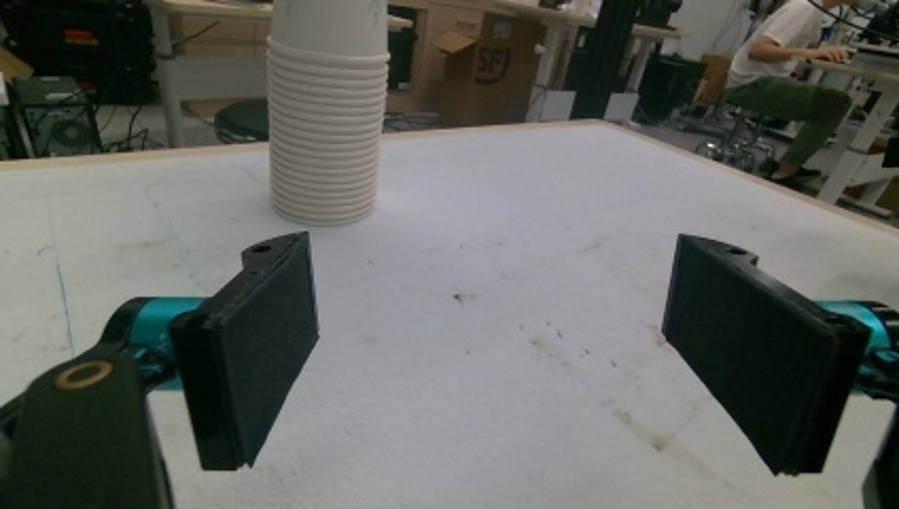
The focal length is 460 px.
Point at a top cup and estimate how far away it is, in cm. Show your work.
Position in the image: (331, 26)
Endpoints: (272, 28), (386, 28)
Size in pixels = 386 − 272 = 114 px
Physical size ≈ 6.3 cm
Distance from the camera = focal length × physical size / size in pixels = 460 × 6.3 / 114 = 25.4 cm
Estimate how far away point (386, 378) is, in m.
0.198
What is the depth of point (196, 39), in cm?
156.9
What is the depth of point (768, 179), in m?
2.747
